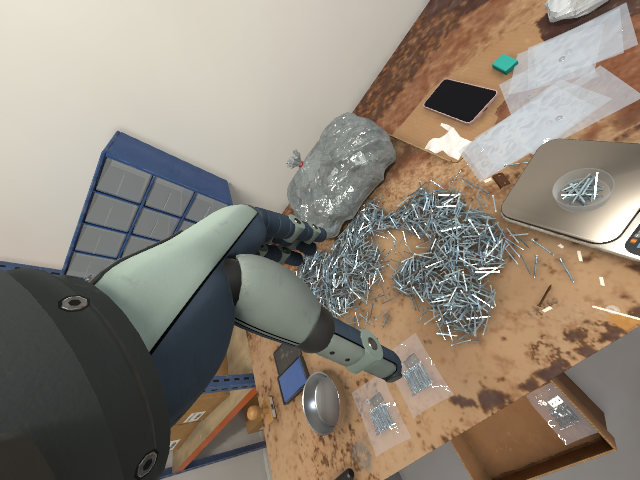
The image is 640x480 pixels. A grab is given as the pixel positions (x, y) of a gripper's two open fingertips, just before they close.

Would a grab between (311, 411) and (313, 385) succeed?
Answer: No

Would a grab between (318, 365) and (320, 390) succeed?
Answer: Yes

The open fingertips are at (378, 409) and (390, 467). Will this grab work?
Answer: No

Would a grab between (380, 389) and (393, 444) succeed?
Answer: Yes

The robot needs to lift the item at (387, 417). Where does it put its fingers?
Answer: [[377, 390], [392, 444]]

